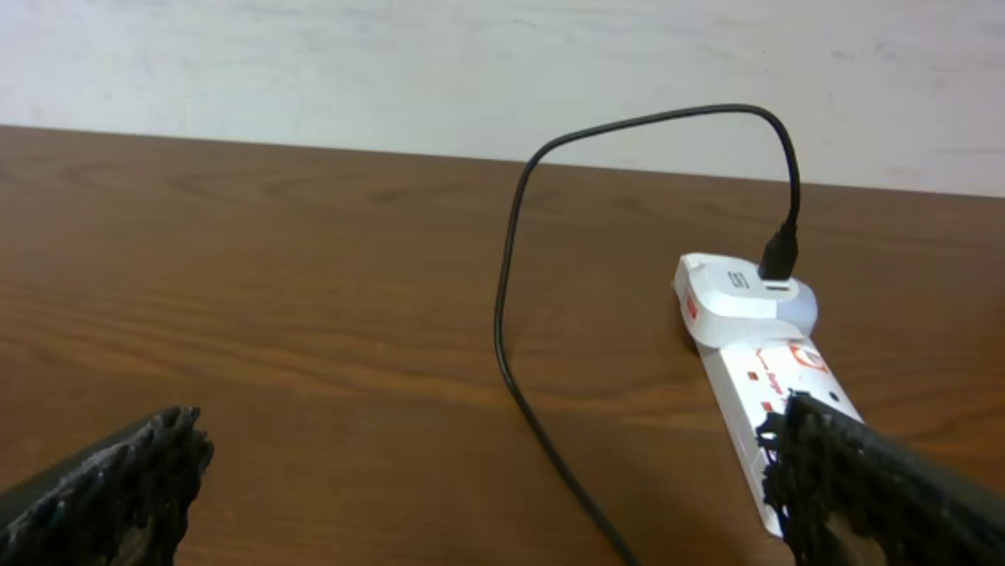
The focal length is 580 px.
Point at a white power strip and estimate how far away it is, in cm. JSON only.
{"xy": [750, 315], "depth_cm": 32.1}
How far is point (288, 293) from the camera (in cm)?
40.4
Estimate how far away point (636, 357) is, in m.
0.355
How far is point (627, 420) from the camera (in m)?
0.313
